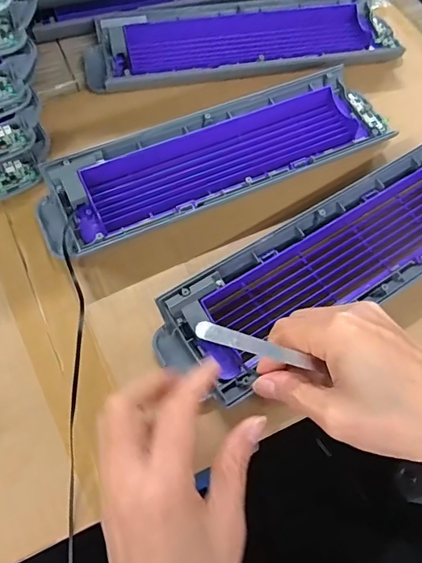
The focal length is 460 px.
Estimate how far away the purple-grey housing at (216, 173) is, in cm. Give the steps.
Edges: (39, 221), (367, 100)
Actual size: about 28.1 cm
Size in pixels = sqrt((367 - 39)^2 + (221 - 100)^2) = 350 px
Distance = focal length * actual size / size in pixels = 460 * 28.1 / 350 = 36.9 cm
